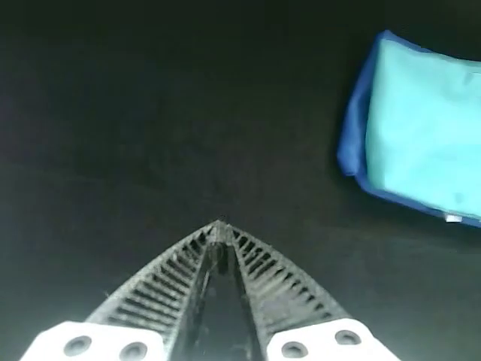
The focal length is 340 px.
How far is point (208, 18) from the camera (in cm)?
38.1
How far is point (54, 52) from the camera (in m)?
0.369
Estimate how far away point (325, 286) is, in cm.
30.7
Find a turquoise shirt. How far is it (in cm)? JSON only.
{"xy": [425, 144], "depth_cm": 29.8}
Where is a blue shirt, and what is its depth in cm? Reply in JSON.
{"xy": [352, 144], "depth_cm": 31.7}
